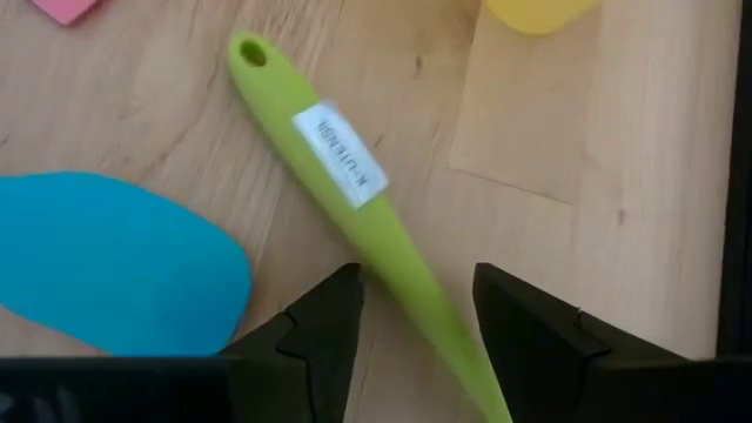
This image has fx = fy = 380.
For the fingers to point right at the green utensil, the wrist-cam view says move up.
Distance from the claw tips to the blue spatula is estimated at 0.074 m.
Measured against the claw, the green utensil lies left.
